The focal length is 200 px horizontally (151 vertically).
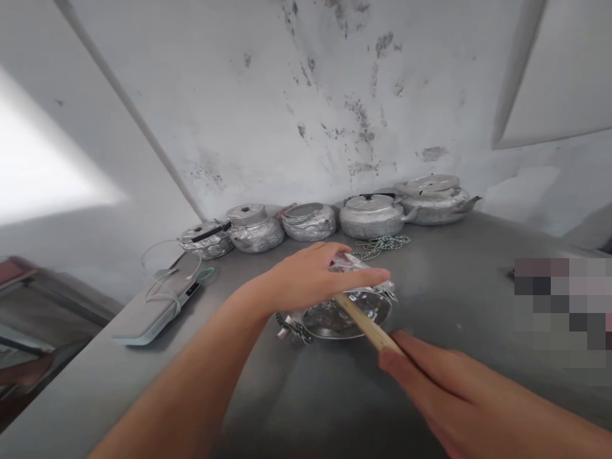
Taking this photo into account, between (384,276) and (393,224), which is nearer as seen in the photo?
(384,276)

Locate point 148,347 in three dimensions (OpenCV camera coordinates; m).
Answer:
(-0.269, 0.266, 0.317)

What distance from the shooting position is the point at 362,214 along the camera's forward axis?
445 millimetres

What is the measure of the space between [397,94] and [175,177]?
1.973ft

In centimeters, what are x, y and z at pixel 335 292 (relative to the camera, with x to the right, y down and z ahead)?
(2.6, 7.5, 18.0)

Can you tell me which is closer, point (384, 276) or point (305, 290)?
point (305, 290)

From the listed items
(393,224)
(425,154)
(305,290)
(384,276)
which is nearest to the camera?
(305,290)

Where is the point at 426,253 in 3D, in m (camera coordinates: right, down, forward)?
(0.232, 0.061, 0.399)

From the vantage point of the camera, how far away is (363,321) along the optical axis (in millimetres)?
216

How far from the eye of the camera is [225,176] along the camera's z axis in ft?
1.795

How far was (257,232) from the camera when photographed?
1.603 feet

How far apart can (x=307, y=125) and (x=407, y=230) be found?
40.7 cm

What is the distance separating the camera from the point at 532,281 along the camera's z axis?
35.2 centimetres

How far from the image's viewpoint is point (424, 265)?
0.370 m

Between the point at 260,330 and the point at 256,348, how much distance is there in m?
0.150

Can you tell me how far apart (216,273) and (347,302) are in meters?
0.372

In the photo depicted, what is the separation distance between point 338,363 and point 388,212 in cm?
35.3

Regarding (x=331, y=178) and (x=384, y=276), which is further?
(x=331, y=178)

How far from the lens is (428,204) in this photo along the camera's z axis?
17.61 inches

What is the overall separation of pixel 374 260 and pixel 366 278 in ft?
0.774

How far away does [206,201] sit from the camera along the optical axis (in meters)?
0.594

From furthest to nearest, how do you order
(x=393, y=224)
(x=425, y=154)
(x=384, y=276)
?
(x=425, y=154) → (x=393, y=224) → (x=384, y=276)

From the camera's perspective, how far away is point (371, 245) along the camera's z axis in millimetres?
451
